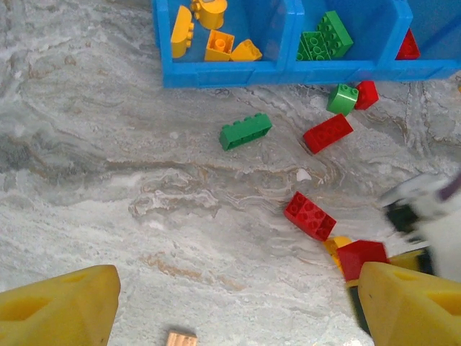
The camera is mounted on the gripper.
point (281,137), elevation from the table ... 0.0 centimetres
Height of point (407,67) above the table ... 5.4 centimetres
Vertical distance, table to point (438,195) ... 18.3 centimetres
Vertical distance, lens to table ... 34.3 centimetres
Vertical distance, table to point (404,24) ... 10.5 centimetres
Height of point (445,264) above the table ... 17.2 centimetres
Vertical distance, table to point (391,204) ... 17.0 centimetres
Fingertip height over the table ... 24.7 centimetres
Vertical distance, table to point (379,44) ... 7.1 centimetres
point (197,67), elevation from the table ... 5.7 centimetres
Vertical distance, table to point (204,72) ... 5.4 centimetres
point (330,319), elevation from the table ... 0.0 centimetres
